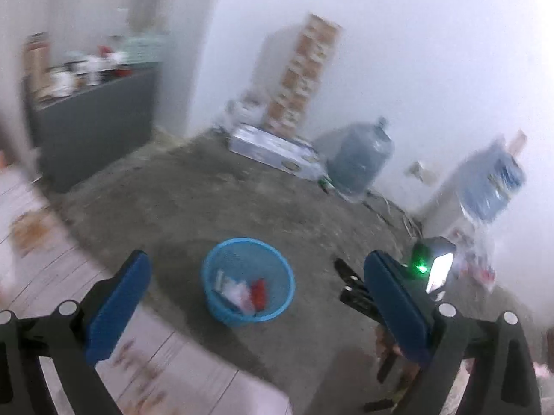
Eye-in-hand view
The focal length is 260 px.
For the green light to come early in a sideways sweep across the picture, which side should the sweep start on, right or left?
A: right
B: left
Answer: A: right
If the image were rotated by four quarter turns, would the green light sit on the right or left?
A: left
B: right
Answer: B: right
